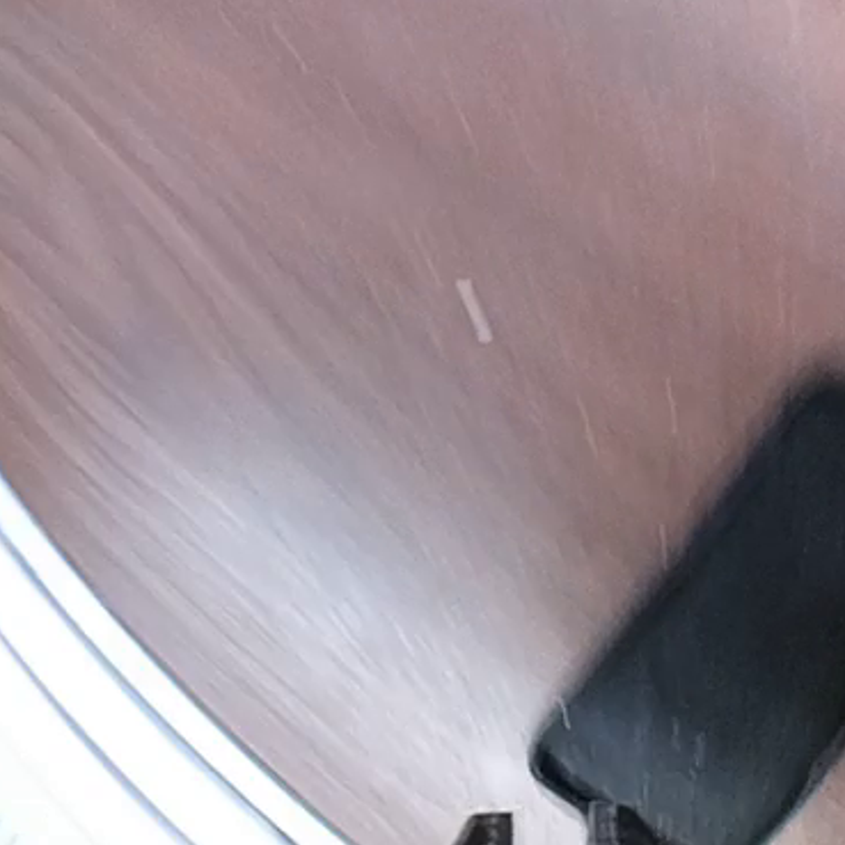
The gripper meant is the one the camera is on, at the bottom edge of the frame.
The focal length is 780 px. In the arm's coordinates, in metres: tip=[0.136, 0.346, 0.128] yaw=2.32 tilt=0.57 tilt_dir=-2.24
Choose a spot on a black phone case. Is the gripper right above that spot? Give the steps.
Black phone case: pixel (756, 656)
Spot straight below the gripper: (591, 683)
Error right in the image ≈ 0.047 m
Error up in the image ≈ 0.007 m
Image right, in the arm's axes = (cos(yaw), sin(yaw)) = (cos(2.32), sin(2.32)) = (-0.681, 0.732)
Image up, in the arm's axes = (-sin(yaw), cos(yaw)) = (-0.732, -0.681)
Move = error right × image right + error up × image up = 0.047 × (-0.681, 0.732) + 0.007 × (-0.732, -0.681) = (-0.037, 0.030) m
New position = tip + move = (0.136, 0.346) + (-0.037, 0.030) = (0.099, 0.376) m
Distance to move = √((-0.037)² + 0.030²) = 0.048 m
Lined up (within 0.02 m)? 0.048 ≥ 0.02, so no
